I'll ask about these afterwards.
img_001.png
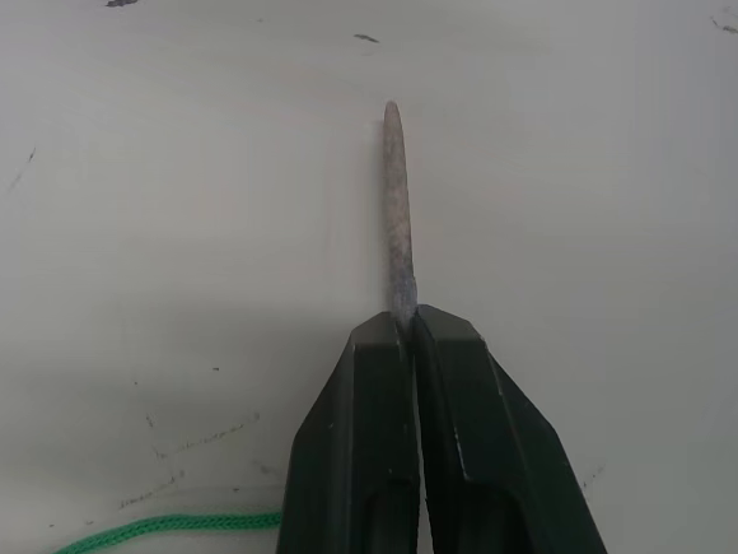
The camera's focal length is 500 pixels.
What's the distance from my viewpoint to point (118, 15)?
12.7 cm
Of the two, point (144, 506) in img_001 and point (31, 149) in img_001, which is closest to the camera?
Point (144, 506) in img_001
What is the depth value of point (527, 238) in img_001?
10.8 cm
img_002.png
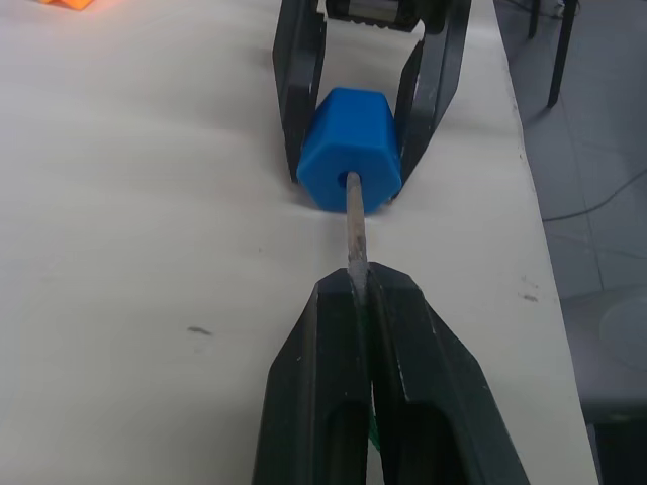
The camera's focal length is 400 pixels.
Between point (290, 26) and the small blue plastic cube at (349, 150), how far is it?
5.1 cm
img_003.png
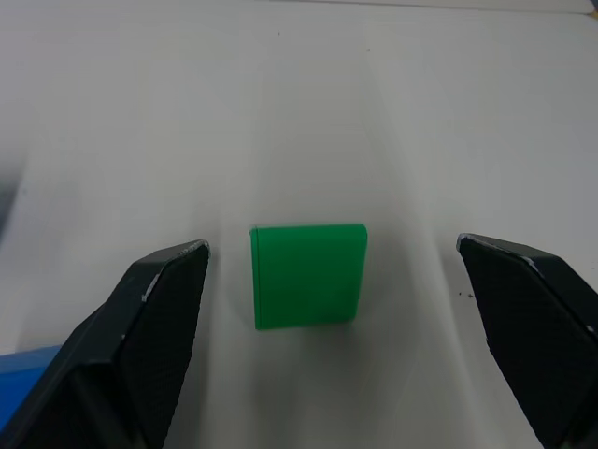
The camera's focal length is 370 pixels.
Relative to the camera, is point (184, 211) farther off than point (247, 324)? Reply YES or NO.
YES
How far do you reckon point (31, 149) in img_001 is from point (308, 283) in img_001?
7.3 cm
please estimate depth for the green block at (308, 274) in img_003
10.0 cm
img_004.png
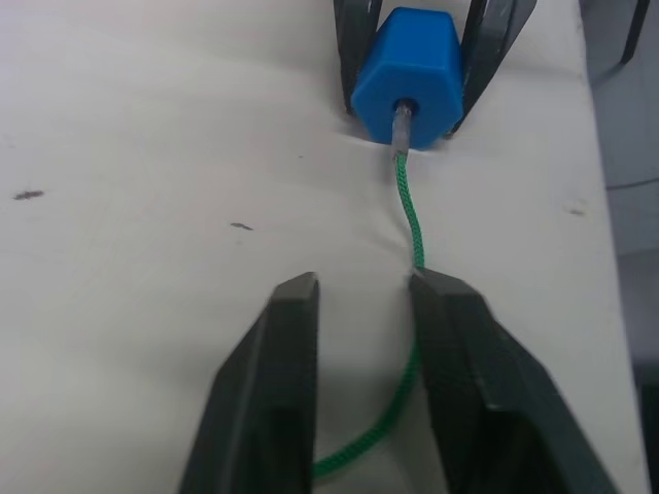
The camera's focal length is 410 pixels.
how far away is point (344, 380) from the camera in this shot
9.4 cm
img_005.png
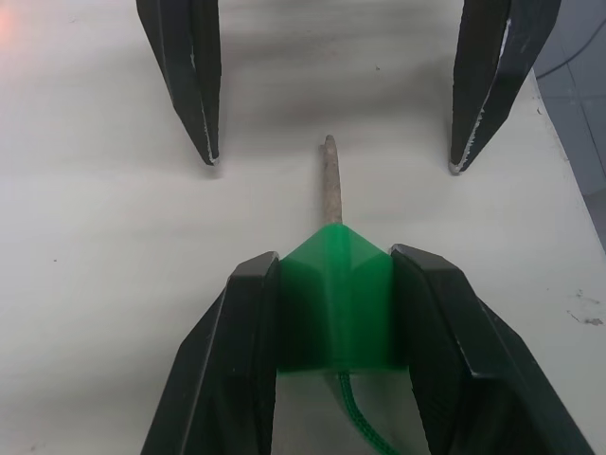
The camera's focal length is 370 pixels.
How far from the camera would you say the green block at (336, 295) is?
7.6 cm
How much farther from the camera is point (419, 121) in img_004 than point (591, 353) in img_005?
2.7 cm
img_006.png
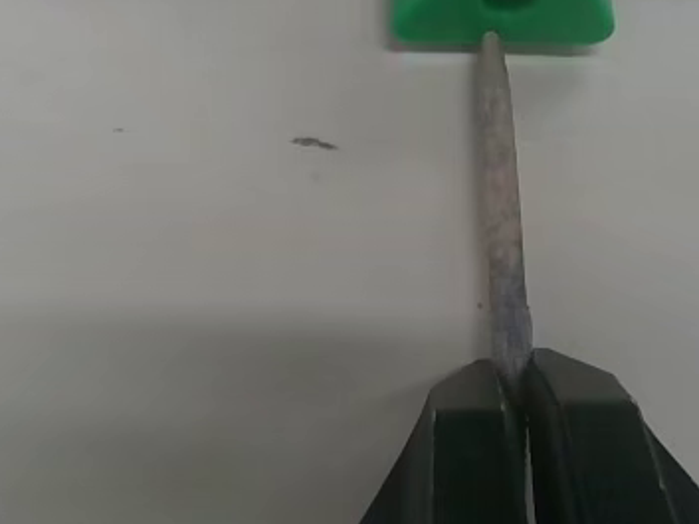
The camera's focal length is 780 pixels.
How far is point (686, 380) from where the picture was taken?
10.4 cm
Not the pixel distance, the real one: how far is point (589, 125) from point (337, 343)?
5.0 cm
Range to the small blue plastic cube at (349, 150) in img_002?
11.9 cm
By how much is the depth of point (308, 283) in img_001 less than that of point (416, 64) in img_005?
2.0 cm
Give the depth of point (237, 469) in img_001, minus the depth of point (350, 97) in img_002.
-3.7 cm
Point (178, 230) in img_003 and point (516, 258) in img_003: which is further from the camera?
Point (178, 230) in img_003
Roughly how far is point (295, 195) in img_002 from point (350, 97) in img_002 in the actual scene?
3.7 cm
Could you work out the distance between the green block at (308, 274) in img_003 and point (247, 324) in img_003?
2.6 cm
